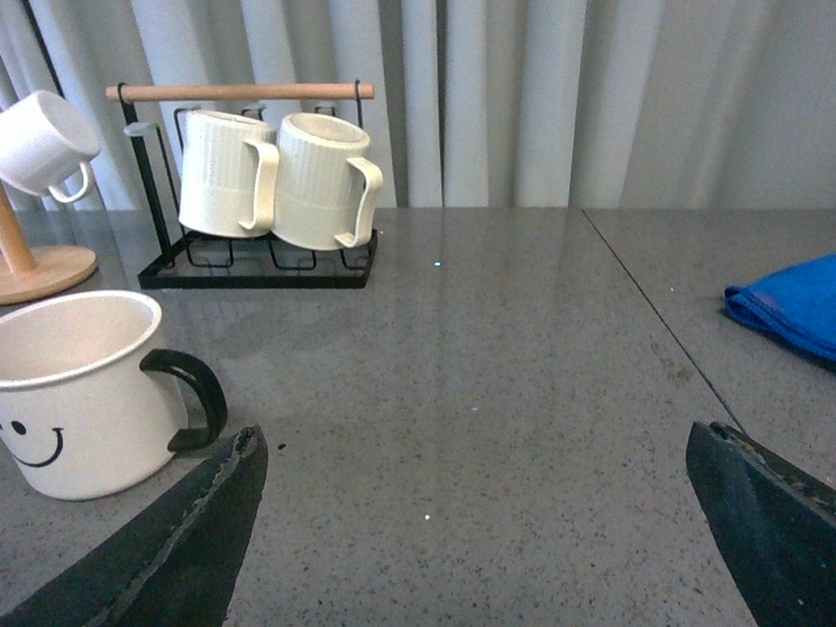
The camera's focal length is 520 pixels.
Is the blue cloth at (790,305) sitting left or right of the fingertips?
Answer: Right, I think.
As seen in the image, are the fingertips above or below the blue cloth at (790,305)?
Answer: The fingertips appear below the blue cloth at (790,305) in the image.
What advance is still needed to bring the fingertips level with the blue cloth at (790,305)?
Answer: 28.0 centimetres ahead.
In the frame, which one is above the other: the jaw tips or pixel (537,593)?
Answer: In the frame, the jaw tips are above pixel (537,593).
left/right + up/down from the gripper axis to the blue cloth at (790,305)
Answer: It's 28.2 centimetres to the right and 12.2 centimetres down in the gripper's frame.
